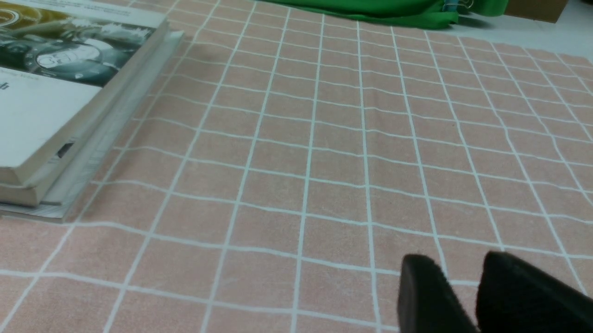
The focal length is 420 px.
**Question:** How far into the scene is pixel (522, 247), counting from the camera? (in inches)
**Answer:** About 12.4 inches.

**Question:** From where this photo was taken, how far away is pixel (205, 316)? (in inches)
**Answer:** About 9.4 inches.

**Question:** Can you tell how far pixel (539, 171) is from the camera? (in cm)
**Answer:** About 39.5 centimetres.

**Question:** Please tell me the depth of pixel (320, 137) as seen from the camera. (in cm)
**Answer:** About 39.1 centimetres.

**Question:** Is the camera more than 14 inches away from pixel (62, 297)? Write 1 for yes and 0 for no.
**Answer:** 0

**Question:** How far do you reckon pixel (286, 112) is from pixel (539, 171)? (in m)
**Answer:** About 0.246 metres.

